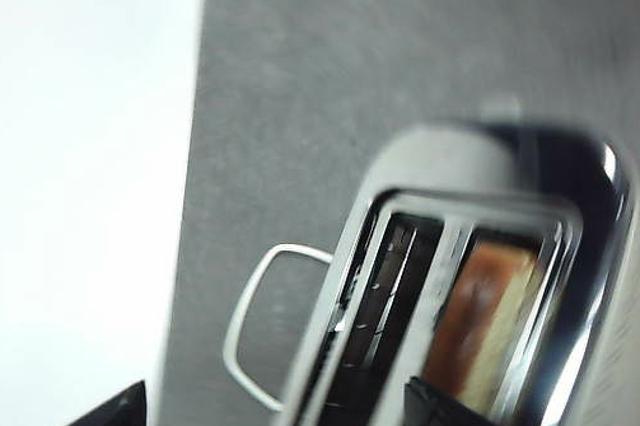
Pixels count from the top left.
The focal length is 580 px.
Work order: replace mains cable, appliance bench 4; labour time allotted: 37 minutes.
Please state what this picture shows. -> The picture shows a two-slot toaster from above, with a piece of bread in one of its slots.
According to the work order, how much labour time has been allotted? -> 37 minutes
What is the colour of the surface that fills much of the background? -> The surface is grey.
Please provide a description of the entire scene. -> A shiny toaster with two long slots stands on a grey surface, and a piece of bread sits in the right-hand slot while the other slot is empty. A pale wire loop extends from the left side of the toaster, and a bright white area lies along the left of the view. Dark tips, probably belonging to the gripper, are visible at the bottom edge.
How far should the hand move laterally to line up with the toaster at pixel (598, 359) in m? -> 0.141m to the right
